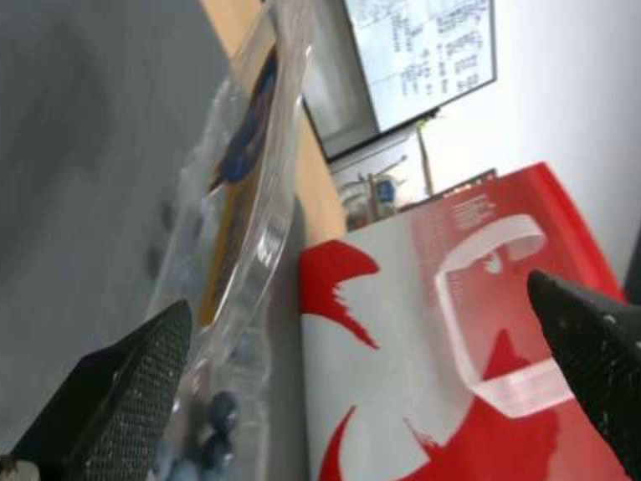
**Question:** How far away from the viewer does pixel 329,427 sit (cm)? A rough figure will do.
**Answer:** 38 centimetres, roughly.

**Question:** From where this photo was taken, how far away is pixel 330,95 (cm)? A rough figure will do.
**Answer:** 328 centimetres or so.

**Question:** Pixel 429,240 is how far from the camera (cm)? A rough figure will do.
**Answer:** It's 43 centimetres away.

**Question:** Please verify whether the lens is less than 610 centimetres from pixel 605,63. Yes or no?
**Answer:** Yes.

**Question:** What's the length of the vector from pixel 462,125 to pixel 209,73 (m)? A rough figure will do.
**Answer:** Around 3.07 metres.

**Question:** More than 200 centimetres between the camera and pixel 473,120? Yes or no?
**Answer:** Yes.

